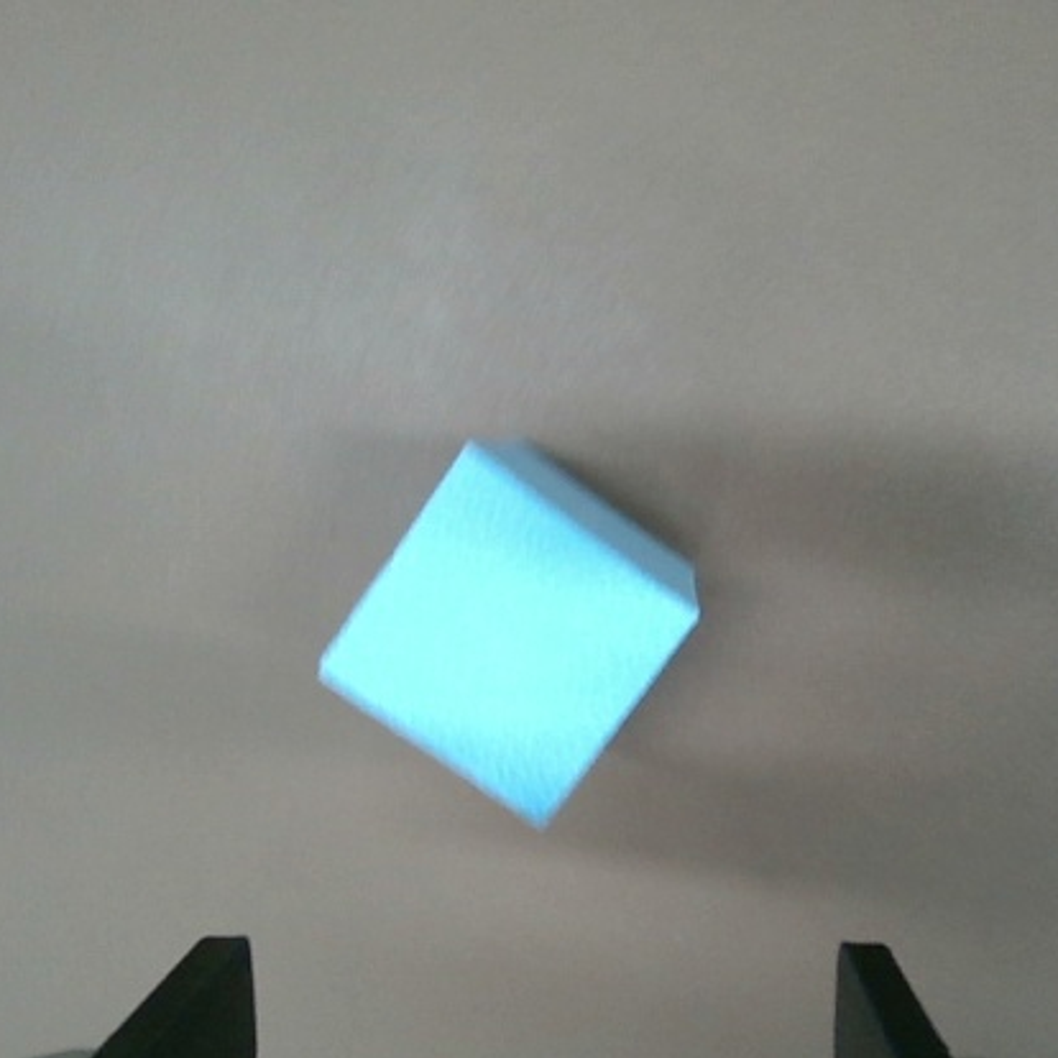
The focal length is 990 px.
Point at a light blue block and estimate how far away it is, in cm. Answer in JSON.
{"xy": [522, 619], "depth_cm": 20.8}
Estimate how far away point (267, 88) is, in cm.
24.6
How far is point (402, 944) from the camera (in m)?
0.293
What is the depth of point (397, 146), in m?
0.247
